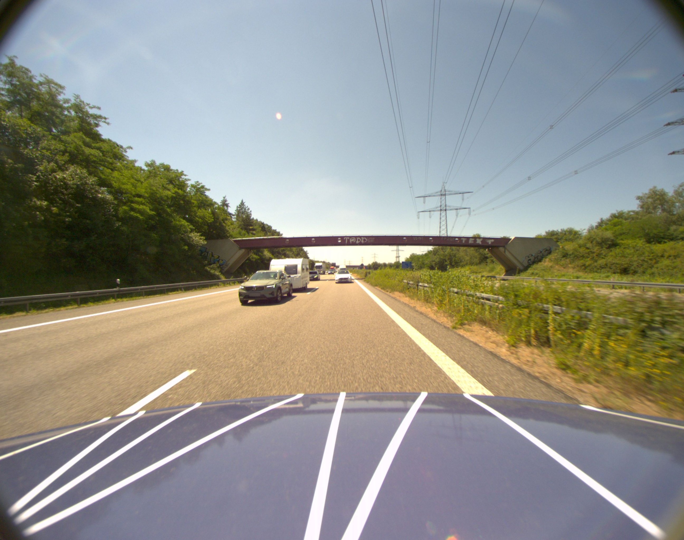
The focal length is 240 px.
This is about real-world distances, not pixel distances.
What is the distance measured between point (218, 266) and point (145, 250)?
13738 mm

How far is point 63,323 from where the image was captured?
8.74 meters

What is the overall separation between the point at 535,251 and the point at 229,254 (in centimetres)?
4639

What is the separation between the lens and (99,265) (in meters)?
18.7

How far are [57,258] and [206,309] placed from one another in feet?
49.6

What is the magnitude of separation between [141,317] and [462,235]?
1526 inches

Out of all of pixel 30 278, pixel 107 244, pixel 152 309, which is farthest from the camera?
pixel 107 244

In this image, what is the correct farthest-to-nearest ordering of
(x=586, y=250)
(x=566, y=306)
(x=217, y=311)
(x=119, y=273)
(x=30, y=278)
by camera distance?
(x=586, y=250), (x=119, y=273), (x=30, y=278), (x=217, y=311), (x=566, y=306)

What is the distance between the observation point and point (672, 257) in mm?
25088

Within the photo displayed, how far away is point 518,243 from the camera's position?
36357 mm

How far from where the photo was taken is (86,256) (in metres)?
17.1

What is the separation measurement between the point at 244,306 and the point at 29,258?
46.2ft

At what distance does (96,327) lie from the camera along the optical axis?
25.4 feet

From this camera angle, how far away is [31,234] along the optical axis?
534 inches

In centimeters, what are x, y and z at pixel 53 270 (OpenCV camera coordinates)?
(-1955, -16, 1619)

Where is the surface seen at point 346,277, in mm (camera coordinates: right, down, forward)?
(381, 488, 26291)

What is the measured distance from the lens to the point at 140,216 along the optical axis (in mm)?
20121

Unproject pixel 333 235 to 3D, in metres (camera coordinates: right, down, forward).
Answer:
(-1.52, -5.75, 36.92)

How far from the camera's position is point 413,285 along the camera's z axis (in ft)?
42.3

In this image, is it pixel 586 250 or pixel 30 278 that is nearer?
pixel 30 278

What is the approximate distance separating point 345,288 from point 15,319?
17090 mm

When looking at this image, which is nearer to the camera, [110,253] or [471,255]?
[110,253]

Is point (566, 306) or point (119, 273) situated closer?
point (566, 306)
